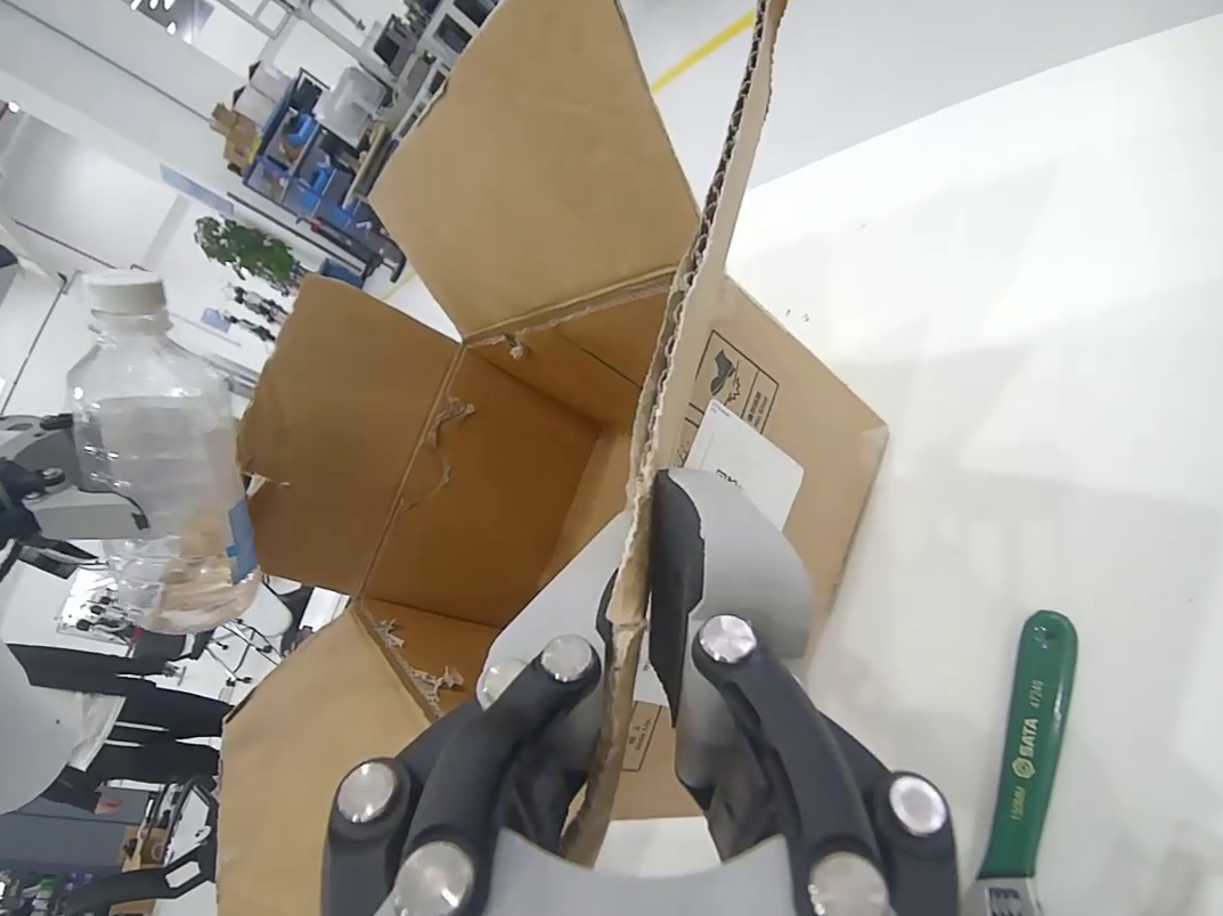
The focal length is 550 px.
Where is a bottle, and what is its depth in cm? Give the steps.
Location: (155, 422)
Edges: (81, 463), (233, 438)
Size in pixels = sqrt((233 - 81)**2 + (463 - 438)**2) = 154 px
True size ~ 6.8 cm
Depth = focal length * true size / size in pixels = 550 * 6.8 / 154 = 24.3 cm
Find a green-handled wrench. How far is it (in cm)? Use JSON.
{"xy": [1001, 906], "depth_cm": 20.7}
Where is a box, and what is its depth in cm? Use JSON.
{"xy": [429, 475], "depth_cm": 46.0}
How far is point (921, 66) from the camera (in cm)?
122.6
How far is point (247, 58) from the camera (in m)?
4.64
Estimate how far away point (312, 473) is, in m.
0.42
